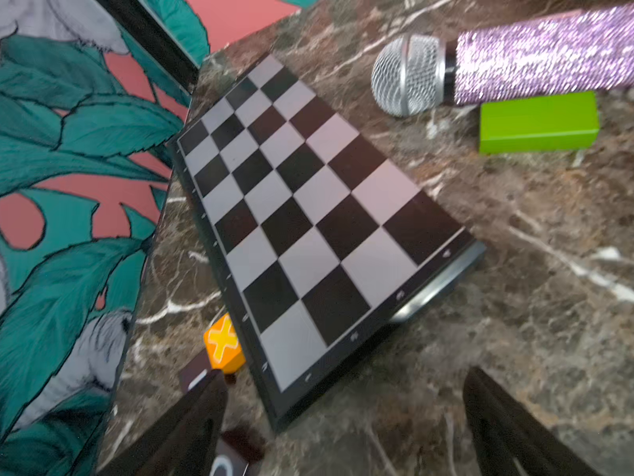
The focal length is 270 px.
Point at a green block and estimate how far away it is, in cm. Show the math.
Pixel: (547, 123)
Opposite edges: (535, 97), (541, 150)
Span in pixels = sqrt((541 - 535)^2 + (150 - 97)^2) = 53 px
Actual span: about 3.1 cm
Distance = focal length * actual span / span in pixels = 270 * 3.1 / 53 = 15.8 cm
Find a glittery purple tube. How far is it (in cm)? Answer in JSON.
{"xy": [566, 55], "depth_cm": 15.2}
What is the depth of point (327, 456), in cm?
14.8
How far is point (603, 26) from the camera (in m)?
0.144
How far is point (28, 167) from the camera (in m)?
0.245
